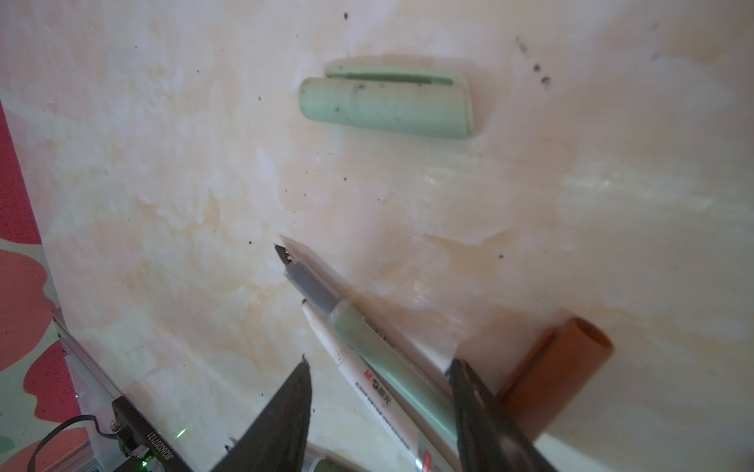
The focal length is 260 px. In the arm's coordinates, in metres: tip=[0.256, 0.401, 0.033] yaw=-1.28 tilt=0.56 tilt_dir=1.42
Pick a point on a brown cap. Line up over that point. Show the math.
Brown cap: pixel (559, 376)
Spot straight below the gripper: (387, 360)
Offset right in the image ≈ 0.053 m
Offset up in the image ≈ 0.014 m, ignoring height (the point only appears below the landing spot because of the viewpoint)
Image right, in the arm's axes = (cos(yaw), sin(yaw)) = (cos(-1.28), sin(-1.28)) = (0.287, -0.958)
Image up, in the arm's axes = (-sin(yaw), cos(yaw)) = (0.958, 0.287)
Move = offset right × image right + offset up × image up = 0.053 × (0.287, -0.958) + 0.014 × (0.958, 0.287) = (0.029, -0.047) m
New position = tip + move = (0.256, 0.401) + (0.029, -0.047) = (0.285, 0.354) m
Distance to move = √(0.029² + (-0.047)²) = 0.055 m
Lined up before the move (within 0.02 m)? 0.055 ≥ 0.02, so no
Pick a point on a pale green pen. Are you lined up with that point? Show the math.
Pale green pen: pixel (391, 359)
Spot straight below the gripper: (387, 360)
Offset right in the image ≈ 0.001 m
Offset up in the image ≈ 0.000 m
Image right, in the arm's axes = (cos(yaw), sin(yaw)) = (cos(-1.28), sin(-1.28)) = (0.287, -0.958)
Image up, in the arm's axes = (-sin(yaw), cos(yaw)) = (0.958, 0.287)
Move = offset right × image right + offset up × image up = 0.001 × (0.287, -0.958) + 0.000 × (0.958, 0.287) = (0.000, -0.001) m
New position = tip + move = (0.256, 0.401) + (0.000, -0.001) = (0.256, 0.400) m
Distance to move = √(0.000² + (-0.001)²) = 0.001 m
Lined up (within 0.02 m)? 0.001 < 0.02, so yes
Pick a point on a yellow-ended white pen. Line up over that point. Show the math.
Yellow-ended white pen: pixel (358, 367)
Spot straight below the gripper: (387, 360)
Offset right in the image ≈ -0.015 m
Offset up in the image ≈ -0.011 m
Image right, in the arm's axes = (cos(yaw), sin(yaw)) = (cos(-1.28), sin(-1.28)) = (0.287, -0.958)
Image up, in the arm's axes = (-sin(yaw), cos(yaw)) = (0.958, 0.287)
Move = offset right × image right + offset up × image up = -0.015 × (0.287, -0.958) + (-0.011) × (0.958, 0.287) = (-0.015, 0.011) m
New position = tip + move = (0.256, 0.401) + (-0.015, 0.011) = (0.241, 0.412) m
Distance to move = √((-0.015)² + 0.011²) = 0.019 m
Lined up before the move (within 0.02 m)? 0.019 < 0.02, so yes
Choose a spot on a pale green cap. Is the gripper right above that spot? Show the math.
Pale green cap: pixel (383, 102)
Spot straight below the gripper: (387, 360)
Offset right in the image ≈ 0.001 m
Offset up in the image ≈ 0.085 m
Image right, in the arm's axes = (cos(yaw), sin(yaw)) = (cos(-1.28), sin(-1.28)) = (0.287, -0.958)
Image up, in the arm's axes = (-sin(yaw), cos(yaw)) = (0.958, 0.287)
Move = offset right × image right + offset up × image up = 0.001 × (0.287, -0.958) + 0.085 × (0.958, 0.287) = (0.082, 0.023) m
New position = tip + move = (0.256, 0.401) + (0.082, 0.023) = (0.338, 0.424) m
Distance to move = √(0.082² + 0.023²) = 0.085 m
Lined up (within 0.02 m)? 0.085 ≥ 0.02, so no
